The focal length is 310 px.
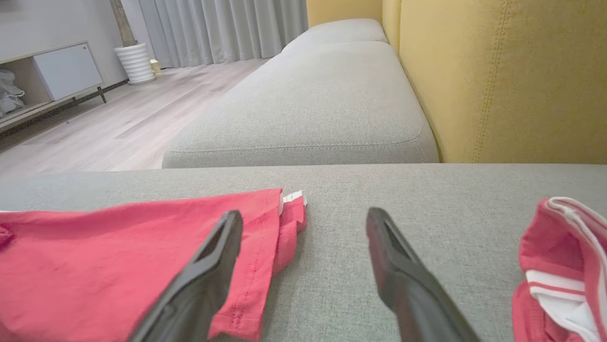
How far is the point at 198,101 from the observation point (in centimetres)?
231.2

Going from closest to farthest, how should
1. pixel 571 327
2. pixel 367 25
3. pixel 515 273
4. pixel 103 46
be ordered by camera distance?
pixel 571 327
pixel 515 273
pixel 367 25
pixel 103 46

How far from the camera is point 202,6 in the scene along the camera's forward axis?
3595 millimetres

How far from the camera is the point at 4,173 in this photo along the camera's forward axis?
1555 millimetres

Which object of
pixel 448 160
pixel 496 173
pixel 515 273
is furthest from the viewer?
pixel 448 160

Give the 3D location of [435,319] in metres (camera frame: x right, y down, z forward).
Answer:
(0.028, 0.031, 0.063)

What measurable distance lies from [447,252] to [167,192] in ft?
1.048

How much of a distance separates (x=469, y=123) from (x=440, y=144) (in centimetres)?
10.9

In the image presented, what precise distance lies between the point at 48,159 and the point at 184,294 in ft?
6.884

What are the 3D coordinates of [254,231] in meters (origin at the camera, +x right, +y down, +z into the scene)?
(-0.039, 0.049, 0.244)

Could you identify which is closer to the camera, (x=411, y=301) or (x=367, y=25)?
(x=411, y=301)

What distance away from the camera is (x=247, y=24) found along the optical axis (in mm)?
3602

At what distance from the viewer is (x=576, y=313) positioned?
154 millimetres

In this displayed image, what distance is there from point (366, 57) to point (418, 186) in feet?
2.745

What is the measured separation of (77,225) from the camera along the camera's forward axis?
266mm

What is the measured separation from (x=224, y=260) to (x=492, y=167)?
37.6cm

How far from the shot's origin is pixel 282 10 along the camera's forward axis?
3.489m

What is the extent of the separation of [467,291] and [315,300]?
10.3 cm

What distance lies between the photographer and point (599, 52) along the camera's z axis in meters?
0.373

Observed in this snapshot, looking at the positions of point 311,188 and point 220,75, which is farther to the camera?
point 220,75

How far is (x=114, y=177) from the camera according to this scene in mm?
458

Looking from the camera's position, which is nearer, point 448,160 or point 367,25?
point 448,160

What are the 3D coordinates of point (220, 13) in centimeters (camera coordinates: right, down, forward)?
(-94.2, -177.7, 359.1)
